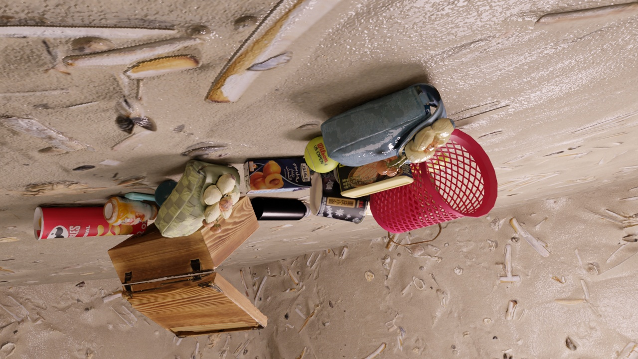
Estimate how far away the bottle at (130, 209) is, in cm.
100.4
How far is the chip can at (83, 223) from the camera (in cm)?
102.4
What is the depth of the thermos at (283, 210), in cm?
131.1
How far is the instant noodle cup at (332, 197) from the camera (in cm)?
105.6
